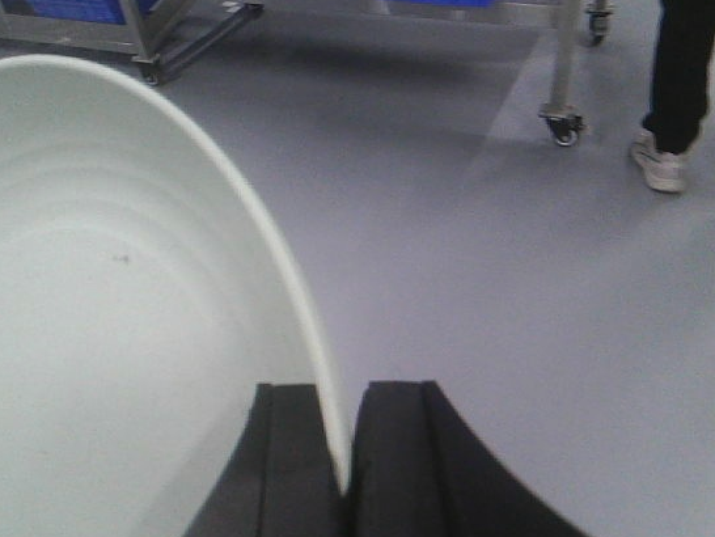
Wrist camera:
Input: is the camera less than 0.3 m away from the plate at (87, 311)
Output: Yes
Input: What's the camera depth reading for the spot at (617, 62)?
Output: 2.19 m
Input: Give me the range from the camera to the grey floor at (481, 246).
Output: 1.57 m
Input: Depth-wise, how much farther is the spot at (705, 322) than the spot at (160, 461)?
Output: 1.17 m
